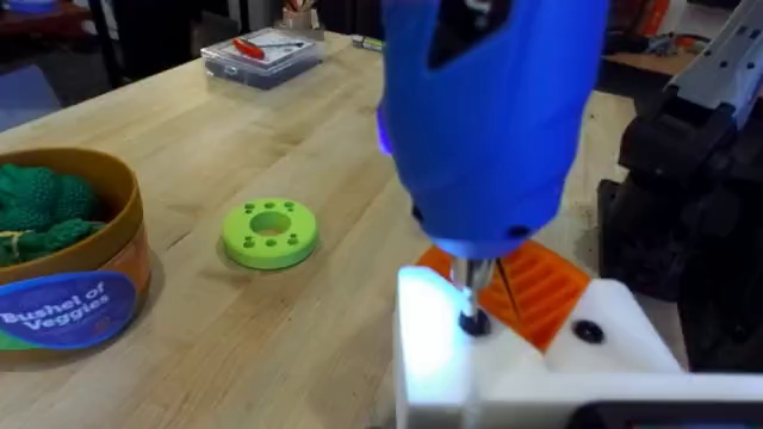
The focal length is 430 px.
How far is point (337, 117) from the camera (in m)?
0.657
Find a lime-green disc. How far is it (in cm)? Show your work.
Location: (268, 225)
Edges: (222, 233), (317, 233)
Size in pixels = 317 − 222 = 95 px
True size ≈ 8.5 cm
Distance = focal length × true size / size in pixels = 430 × 8.5 / 95 = 38.5 cm
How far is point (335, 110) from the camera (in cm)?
67.6
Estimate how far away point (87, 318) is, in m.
0.284
